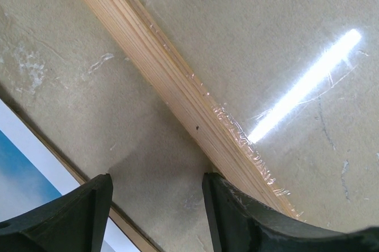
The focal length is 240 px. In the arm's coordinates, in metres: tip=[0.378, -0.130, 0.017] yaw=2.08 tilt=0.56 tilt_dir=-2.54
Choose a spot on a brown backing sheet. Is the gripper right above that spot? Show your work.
Brown backing sheet: pixel (126, 225)
Spot straight below the gripper: (159, 176)
Error right in the image ~ -0.022 m
Error up in the image ~ -0.035 m
Image right, in the arm's axes = (cos(yaw), sin(yaw)) = (cos(2.08), sin(2.08)) = (-0.487, 0.873)
Image up, in the arm's axes = (-sin(yaw), cos(yaw)) = (-0.873, -0.487)
Move = error right * image right + error up * image up = -0.022 * (-0.487, 0.873) + (-0.035) * (-0.873, -0.487) = (0.041, -0.002) m
New position = tip + move = (0.378, -0.130) + (0.041, -0.002) = (0.419, -0.132) m
Distance to move = sqrt(0.041**2 + (-0.002)**2) = 0.041 m
Lined up (within 0.02 m)? 0.041 >= 0.02, so no
